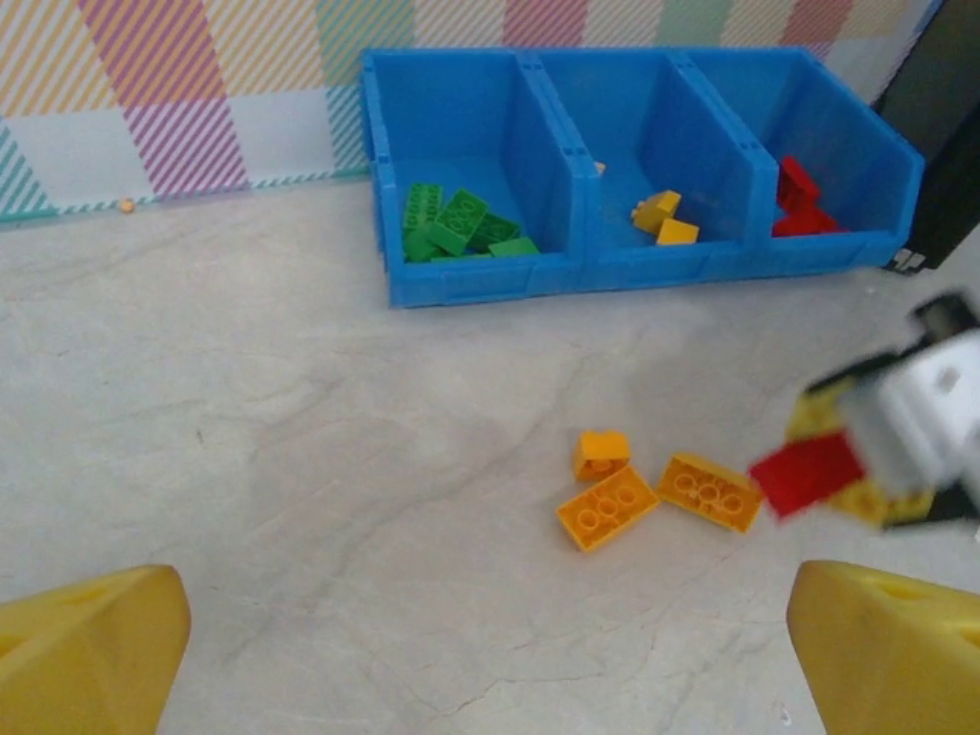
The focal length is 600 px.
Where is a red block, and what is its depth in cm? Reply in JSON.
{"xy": [807, 470], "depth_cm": 30.2}
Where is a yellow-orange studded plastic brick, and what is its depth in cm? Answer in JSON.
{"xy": [614, 504], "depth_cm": 38.7}
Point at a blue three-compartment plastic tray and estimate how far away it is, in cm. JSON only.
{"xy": [509, 126], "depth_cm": 59.1}
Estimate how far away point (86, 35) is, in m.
0.465
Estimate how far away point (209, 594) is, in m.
0.352
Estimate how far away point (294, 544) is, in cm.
37.5
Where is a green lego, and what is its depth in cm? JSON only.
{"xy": [457, 222], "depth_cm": 49.5}
